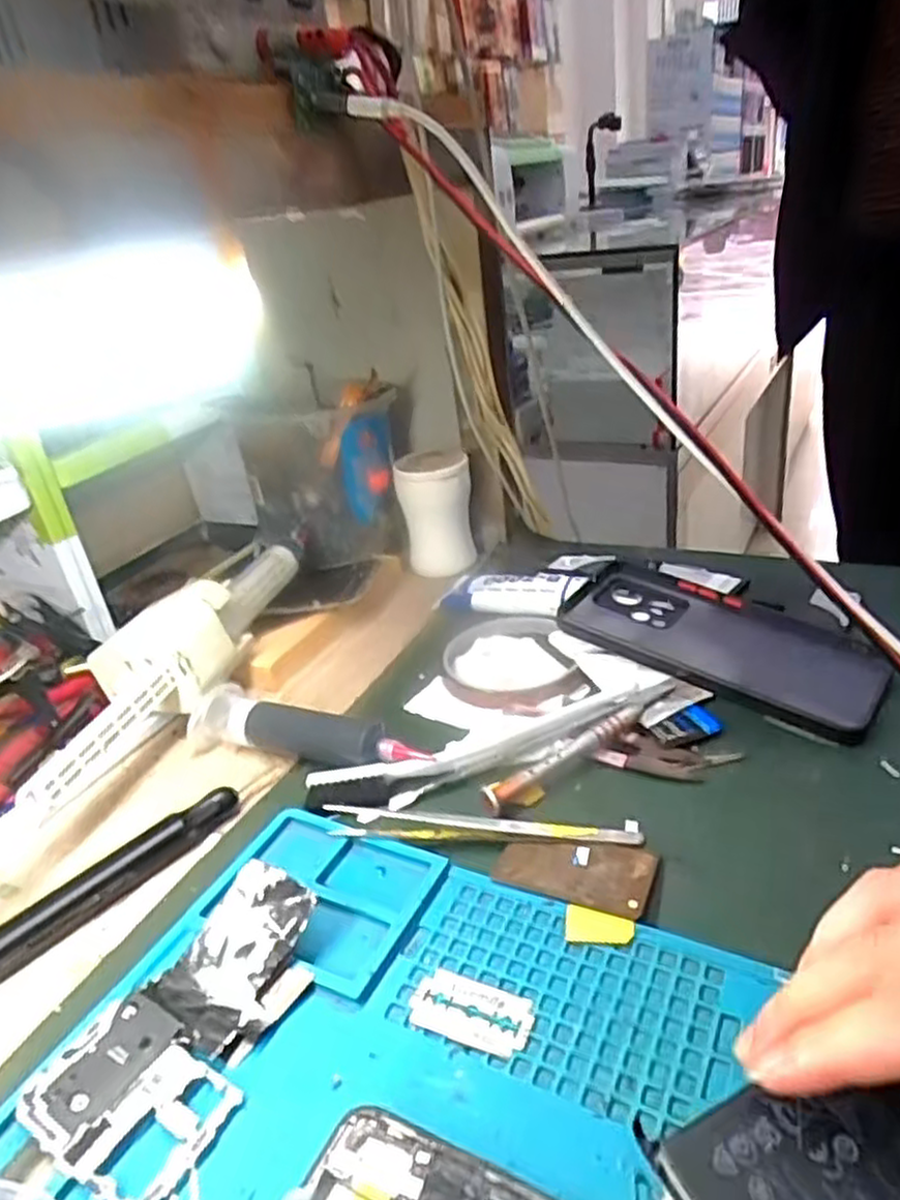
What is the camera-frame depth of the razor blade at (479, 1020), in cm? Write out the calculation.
Edge pixels: (412, 994), (530, 1036)
True span parallel to the image plane ~ 4.3 cm
Apparent span = sqrt((530 - 412)**2 + (1036 - 994)**2) = 125 px
Focal length ~ 780 px
Distance = focal length * true span / apparent span = 780 * 4.3 / 125 = 26.8 cm
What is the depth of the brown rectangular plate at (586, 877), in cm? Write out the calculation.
Edge pixels: (503, 849), (653, 890)
True span parallel to the image plane ~ 6.3 cm
Apparent span = sqrt((653 - 503)**2 + (890 - 849)**2) = 156 px
Distance = focal length * true span / apparent span = 780 * 6.3 / 156 = 31.5 cm
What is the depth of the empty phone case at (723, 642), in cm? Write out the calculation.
Edge pixels: (584, 585), (883, 705)
True span parallel to the image plane ~ 17.7 cm
Apparent span = sqrt((883 - 584)**2 + (705 - 585)**2) = 322 px
Distance = focal length * true span / apparent span = 780 * 17.7 / 322 = 42.9 cm
